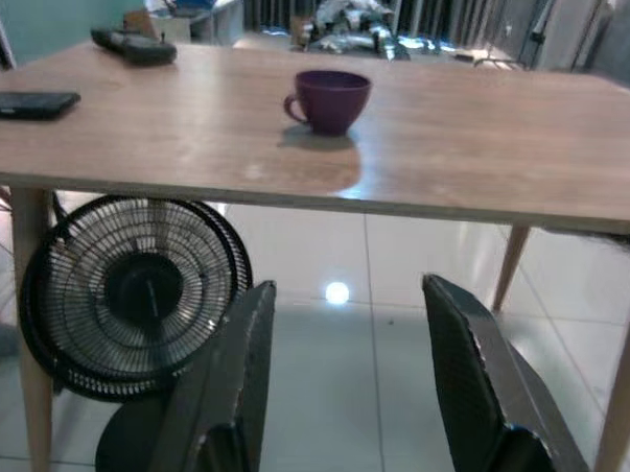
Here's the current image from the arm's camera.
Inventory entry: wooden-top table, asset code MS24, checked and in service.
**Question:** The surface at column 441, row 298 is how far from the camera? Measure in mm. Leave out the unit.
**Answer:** 90

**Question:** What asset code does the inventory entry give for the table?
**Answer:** The asset code given for the table is MS24.

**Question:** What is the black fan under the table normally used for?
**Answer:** It is normally used to blow air around and keep people cool.

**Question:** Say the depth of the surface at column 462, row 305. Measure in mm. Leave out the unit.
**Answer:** 84

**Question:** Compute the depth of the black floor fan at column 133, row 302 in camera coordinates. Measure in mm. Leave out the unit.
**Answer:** 642

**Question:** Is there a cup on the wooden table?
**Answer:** Yes, there is.

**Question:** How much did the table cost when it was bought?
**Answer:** I can't tell what the table cost from a photo.

